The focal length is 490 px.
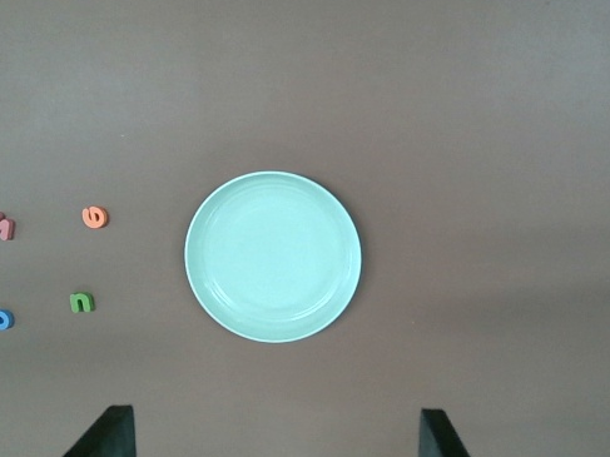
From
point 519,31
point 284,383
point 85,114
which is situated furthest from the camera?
point 284,383

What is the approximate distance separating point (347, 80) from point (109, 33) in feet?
0.865

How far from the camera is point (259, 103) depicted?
0.537 metres

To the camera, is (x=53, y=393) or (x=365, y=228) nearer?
(x=365, y=228)

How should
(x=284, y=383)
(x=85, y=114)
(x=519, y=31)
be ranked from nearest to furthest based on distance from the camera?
1. (x=519, y=31)
2. (x=85, y=114)
3. (x=284, y=383)

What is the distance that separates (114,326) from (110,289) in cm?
4.7

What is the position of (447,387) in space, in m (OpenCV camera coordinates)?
(0.174, 0.194, 0.581)

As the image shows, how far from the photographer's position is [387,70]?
52.2 centimetres

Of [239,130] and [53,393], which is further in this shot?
[53,393]

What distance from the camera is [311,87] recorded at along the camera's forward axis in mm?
531

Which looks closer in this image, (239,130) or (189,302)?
(239,130)

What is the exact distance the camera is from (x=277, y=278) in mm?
565

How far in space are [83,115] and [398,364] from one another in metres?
0.467

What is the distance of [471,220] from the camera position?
0.545 m

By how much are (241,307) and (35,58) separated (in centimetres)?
36.1

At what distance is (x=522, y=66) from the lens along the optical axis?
51.3cm

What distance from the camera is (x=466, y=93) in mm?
521

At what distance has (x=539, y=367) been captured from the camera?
0.569m

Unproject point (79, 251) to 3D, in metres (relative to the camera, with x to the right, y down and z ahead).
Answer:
(-0.269, 0.027, 0.581)

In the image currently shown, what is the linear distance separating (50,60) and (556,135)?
1.844 ft

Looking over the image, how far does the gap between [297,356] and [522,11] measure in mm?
456

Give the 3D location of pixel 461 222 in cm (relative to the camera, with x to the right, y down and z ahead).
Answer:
(17.7, -0.7, 54.6)

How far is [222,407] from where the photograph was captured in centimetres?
60.6
